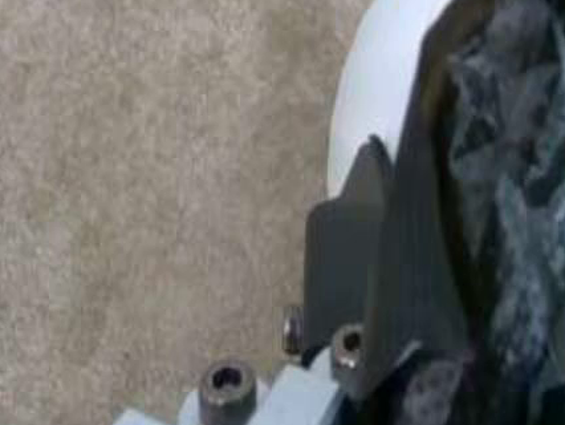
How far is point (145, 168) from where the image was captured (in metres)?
0.36

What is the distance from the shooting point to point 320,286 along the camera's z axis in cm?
13.0

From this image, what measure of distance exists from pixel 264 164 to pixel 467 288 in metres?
0.28

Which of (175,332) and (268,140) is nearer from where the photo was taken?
(175,332)

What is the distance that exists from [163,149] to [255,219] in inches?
2.34

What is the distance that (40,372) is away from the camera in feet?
1.03

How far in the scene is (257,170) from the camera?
36.3 cm

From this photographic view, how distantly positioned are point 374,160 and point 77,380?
213 mm

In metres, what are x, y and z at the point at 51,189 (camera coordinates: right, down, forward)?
(-0.120, -0.009, 0.348)

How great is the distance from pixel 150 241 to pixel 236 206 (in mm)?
47

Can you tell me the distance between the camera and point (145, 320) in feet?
1.07

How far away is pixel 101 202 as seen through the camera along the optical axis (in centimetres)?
34.8

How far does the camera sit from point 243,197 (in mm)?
356

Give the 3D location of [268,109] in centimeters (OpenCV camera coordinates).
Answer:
(-0.7, -4.5, 37.7)

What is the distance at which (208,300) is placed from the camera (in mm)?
333

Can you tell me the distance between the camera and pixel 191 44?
38.9cm

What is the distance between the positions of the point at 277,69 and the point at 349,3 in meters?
0.06

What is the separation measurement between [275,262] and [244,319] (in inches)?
1.13

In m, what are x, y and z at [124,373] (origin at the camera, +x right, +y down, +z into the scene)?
(-0.074, 0.057, 0.317)
